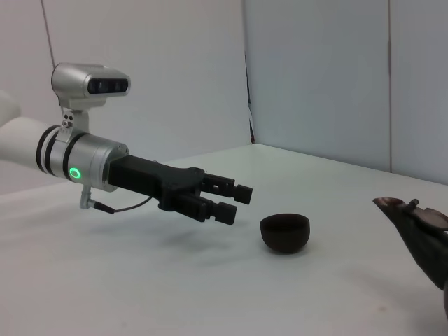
width across the teacup	49 mm
depth at the teacup	420 mm
